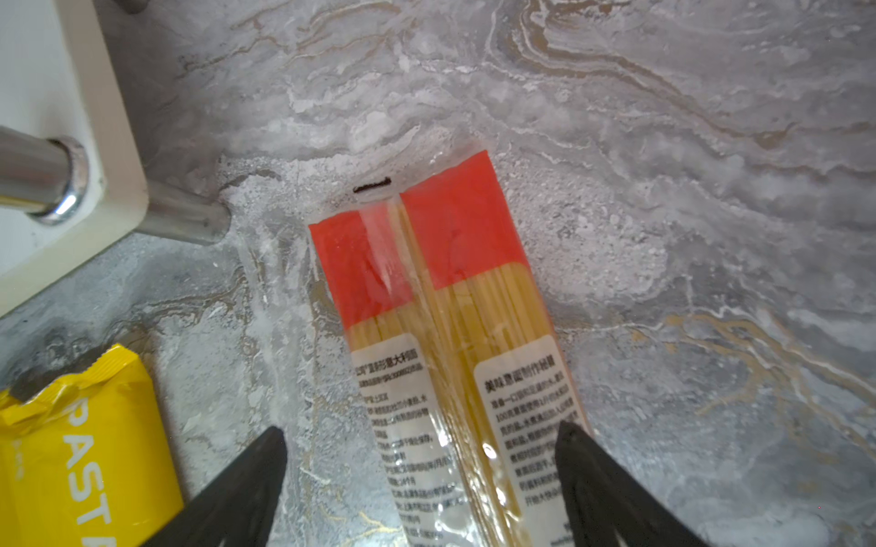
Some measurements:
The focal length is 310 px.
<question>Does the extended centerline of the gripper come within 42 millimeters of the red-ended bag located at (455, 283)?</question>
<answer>yes</answer>
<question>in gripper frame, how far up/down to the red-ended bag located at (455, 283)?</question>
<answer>up: 0.029 meters</answer>
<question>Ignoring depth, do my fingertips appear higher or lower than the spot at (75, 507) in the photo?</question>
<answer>higher</answer>
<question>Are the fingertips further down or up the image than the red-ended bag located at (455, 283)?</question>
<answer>down</answer>
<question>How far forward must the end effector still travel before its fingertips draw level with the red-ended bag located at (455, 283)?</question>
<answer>0.043 meters</answer>
